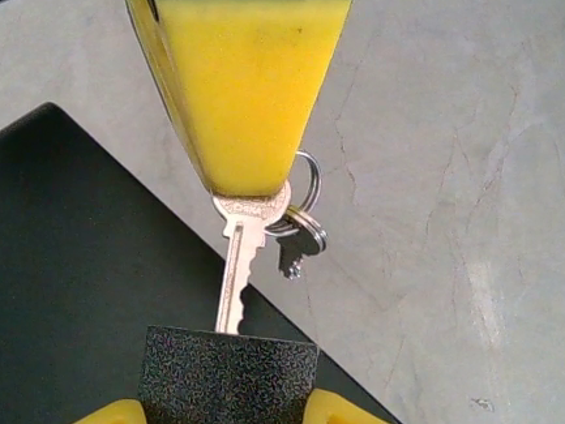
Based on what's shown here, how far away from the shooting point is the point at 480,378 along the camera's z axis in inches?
11.61

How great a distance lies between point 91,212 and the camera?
0.421ft

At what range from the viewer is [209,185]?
0.104 metres

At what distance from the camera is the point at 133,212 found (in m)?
0.130

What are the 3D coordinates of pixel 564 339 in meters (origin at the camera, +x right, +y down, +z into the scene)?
(0.162, 0.074, 0.312)

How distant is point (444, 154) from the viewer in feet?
1.226

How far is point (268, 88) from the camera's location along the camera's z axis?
9.4 cm

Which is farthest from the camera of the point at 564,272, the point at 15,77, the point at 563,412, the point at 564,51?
the point at 564,51

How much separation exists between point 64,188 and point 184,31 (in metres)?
0.064

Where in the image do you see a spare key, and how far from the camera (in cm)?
[292,243], 12.0 cm

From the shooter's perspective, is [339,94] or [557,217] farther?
[339,94]

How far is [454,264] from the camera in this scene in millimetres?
330

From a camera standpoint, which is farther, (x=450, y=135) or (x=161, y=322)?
(x=450, y=135)

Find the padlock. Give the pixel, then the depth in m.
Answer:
(227,412), 0.084 m

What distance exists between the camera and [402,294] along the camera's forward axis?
1.038 feet

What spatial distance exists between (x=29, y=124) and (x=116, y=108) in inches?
9.49

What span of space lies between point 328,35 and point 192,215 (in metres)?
0.250

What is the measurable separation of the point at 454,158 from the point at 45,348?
0.322 meters

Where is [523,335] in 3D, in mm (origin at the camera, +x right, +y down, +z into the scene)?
(139, 72, 311)
